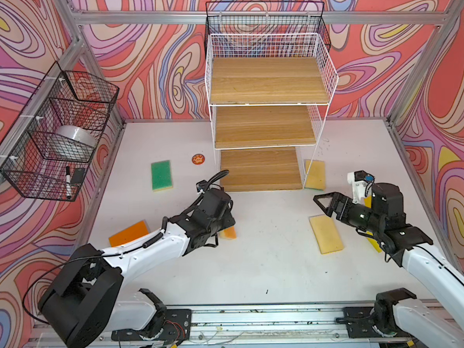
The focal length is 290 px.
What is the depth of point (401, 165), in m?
1.106
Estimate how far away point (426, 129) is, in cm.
106.8
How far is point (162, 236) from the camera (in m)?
0.559
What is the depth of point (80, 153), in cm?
74.8
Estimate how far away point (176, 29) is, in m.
0.978
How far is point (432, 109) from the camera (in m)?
1.050
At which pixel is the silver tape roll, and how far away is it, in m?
(74, 137), 0.740 m
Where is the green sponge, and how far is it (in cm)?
(161, 171), 104.8 cm
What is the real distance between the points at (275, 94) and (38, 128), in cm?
61.5
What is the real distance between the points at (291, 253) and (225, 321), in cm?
26.5
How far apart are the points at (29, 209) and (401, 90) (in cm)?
135.7
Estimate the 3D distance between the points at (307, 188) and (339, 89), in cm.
45.2
